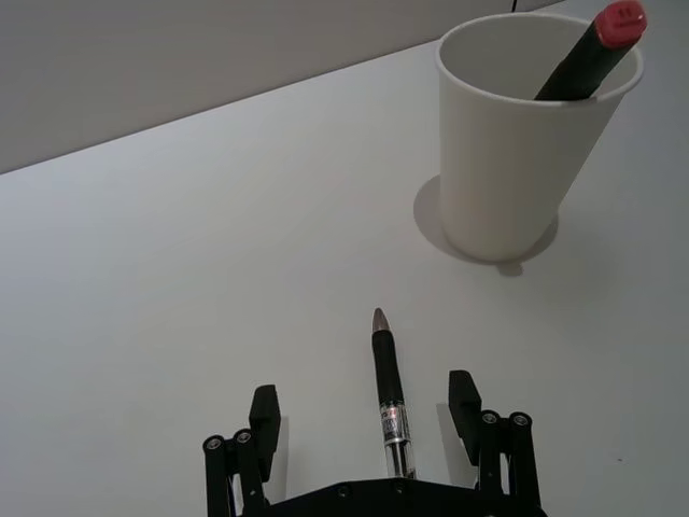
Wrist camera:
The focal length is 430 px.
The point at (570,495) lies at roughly 7.1 in from the camera.
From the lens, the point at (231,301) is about 9.8 in away.
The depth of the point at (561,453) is 7.5 in.
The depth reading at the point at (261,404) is 6.6 in.
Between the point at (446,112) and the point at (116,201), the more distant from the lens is the point at (116,201).
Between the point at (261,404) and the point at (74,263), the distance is 7.1 in.
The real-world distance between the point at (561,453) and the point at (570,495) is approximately 0.7 in.
